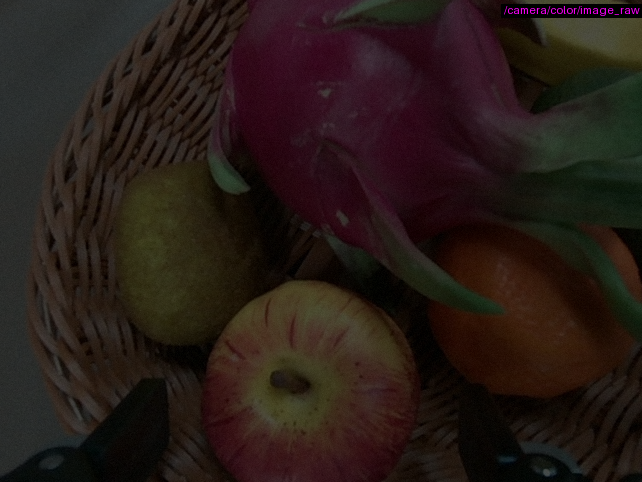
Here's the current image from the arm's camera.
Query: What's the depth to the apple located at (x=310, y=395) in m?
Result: 0.152
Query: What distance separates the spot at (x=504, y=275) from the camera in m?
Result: 0.154
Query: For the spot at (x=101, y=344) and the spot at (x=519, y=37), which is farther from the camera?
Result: spot at (x=519, y=37)
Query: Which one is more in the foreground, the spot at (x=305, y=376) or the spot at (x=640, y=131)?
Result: spot at (x=640, y=131)
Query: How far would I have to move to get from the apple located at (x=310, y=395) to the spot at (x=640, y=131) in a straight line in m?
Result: 0.114
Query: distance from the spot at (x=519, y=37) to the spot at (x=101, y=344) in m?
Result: 0.209
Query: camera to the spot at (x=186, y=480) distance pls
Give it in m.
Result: 0.161
